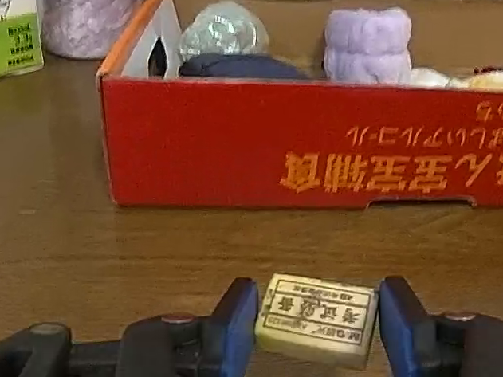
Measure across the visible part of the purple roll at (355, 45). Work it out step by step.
Actual span: about 6.0 cm
Opposite edges: (324, 45), (408, 45)
Span in the image = 408 - 324 = 84 px
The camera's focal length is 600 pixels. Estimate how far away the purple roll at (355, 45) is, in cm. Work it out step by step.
Distance = focal length * actual span / span in the image = 600 * 6.0 / 84 = 42.9 cm
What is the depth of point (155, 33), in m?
0.377
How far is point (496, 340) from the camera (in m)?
0.096
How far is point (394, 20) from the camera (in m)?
0.403
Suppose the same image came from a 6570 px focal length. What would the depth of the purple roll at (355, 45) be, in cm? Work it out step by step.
Distance = focal length * actual span / span in the image = 6570 * 6.0 / 84 = 469.3 cm
